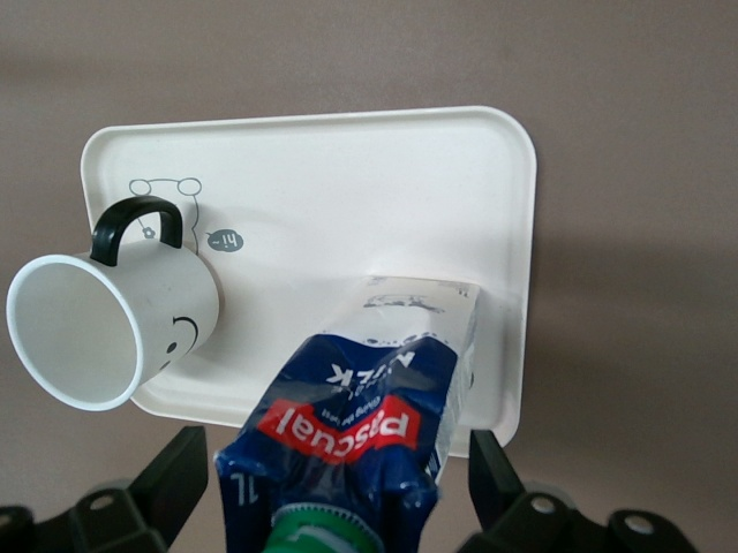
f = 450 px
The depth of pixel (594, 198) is 24.9 cm.
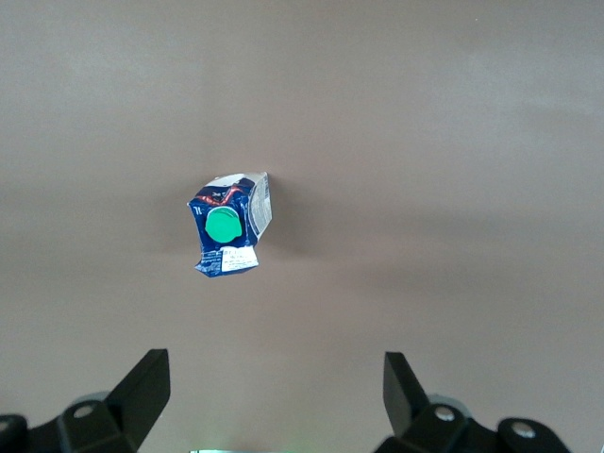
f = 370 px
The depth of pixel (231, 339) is 58.5 cm.
